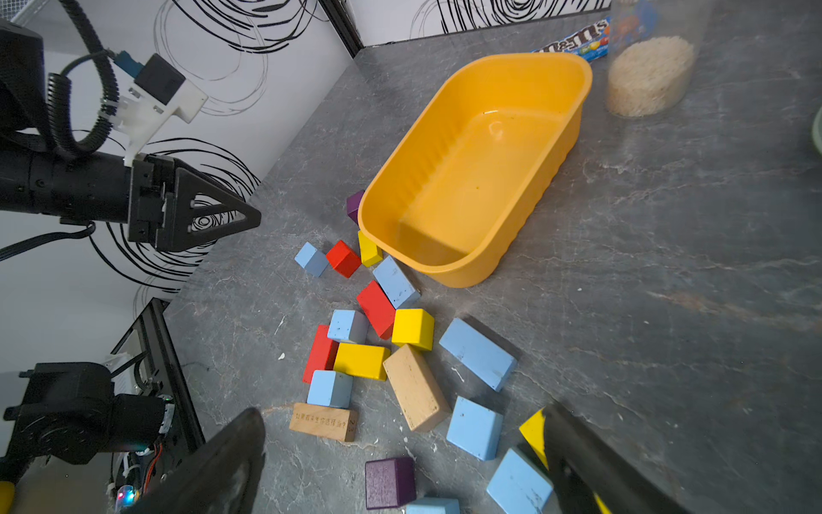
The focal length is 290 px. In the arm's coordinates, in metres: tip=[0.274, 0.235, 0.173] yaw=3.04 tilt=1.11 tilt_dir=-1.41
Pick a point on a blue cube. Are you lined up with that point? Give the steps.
Blue cube: pixel (475, 427)
Going straight down, the gripper lands at: (497, 441)
Error right in the picture ≈ -0.013 m
Error up in the picture ≈ 0.008 m
Picture right, in the arm's axes = (cos(yaw), sin(yaw)) = (cos(3.04), sin(3.04)) = (-0.995, 0.101)
Picture up, in the arm's axes = (-sin(yaw), cos(yaw)) = (-0.101, -0.995)
Move = error right * picture right + error up * picture up = -0.013 * (-0.995, 0.101) + 0.008 * (-0.101, -0.995) = (0.012, -0.009) m
New position = tip + move = (0.274, 0.235) + (0.012, -0.009) = (0.286, 0.226) m
Distance to move = sqrt(0.012^2 + (-0.009)^2) = 0.015 m
Lined up (within 0.02 m)? 0.015 < 0.02, so yes
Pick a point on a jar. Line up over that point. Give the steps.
Jar: pixel (657, 29)
Going straight down, the gripper lands at: (497, 441)
Error right in the picture ≈ 0.178 m
Error up in the picture ≈ 0.252 m
Picture right, in the arm's axes = (cos(yaw), sin(yaw)) = (cos(3.04), sin(3.04)) = (-0.995, 0.101)
Picture up, in the arm's axes = (-sin(yaw), cos(yaw)) = (-0.101, -0.995)
Move = error right * picture right + error up * picture up = 0.178 * (-0.995, 0.101) + 0.252 * (-0.101, -0.995) = (-0.203, -0.233) m
New position = tip + move = (0.274, 0.235) + (-0.203, -0.233) = (0.071, 0.002) m
Distance to move = sqrt((-0.203)^2 + (-0.233)^2) = 0.309 m
Lined up before the move (within 0.02 m)? 0.309 >= 0.02, so no
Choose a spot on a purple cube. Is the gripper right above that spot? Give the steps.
Purple cube: pixel (389, 475)
Going straight down, the gripper lands at: (497, 441)
Error right in the picture ≈ -0.082 m
Error up in the picture ≈ -0.020 m
Picture right, in the arm's axes = (cos(yaw), sin(yaw)) = (cos(3.04), sin(3.04)) = (-0.995, 0.101)
Picture up, in the arm's axes = (-sin(yaw), cos(yaw)) = (-0.101, -0.995)
Move = error right * picture right + error up * picture up = -0.082 * (-0.995, 0.101) + (-0.020) * (-0.101, -0.995) = (0.084, 0.012) m
New position = tip + move = (0.274, 0.235) + (0.084, 0.012) = (0.358, 0.247) m
Distance to move = sqrt(0.084^2 + 0.012^2) = 0.085 m
Lined up (within 0.02 m)? 0.085 >= 0.02, so no
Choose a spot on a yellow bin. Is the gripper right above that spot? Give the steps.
Yellow bin: pixel (455, 191)
Going straight down, the gripper lands at: (497, 441)
Error right in the picture ≈ -0.013 m
Error up in the picture ≈ 0.242 m
Picture right, in the arm's axes = (cos(yaw), sin(yaw)) = (cos(3.04), sin(3.04)) = (-0.995, 0.101)
Picture up, in the arm's axes = (-sin(yaw), cos(yaw)) = (-0.101, -0.995)
Move = error right * picture right + error up * picture up = -0.013 * (-0.995, 0.101) + 0.242 * (-0.101, -0.995) = (-0.012, -0.242) m
New position = tip + move = (0.274, 0.235) + (-0.012, -0.242) = (0.262, -0.007) m
Distance to move = sqrt((-0.012)^2 + (-0.242)^2) = 0.242 m
Lined up (within 0.02 m)? 0.242 >= 0.02, so no
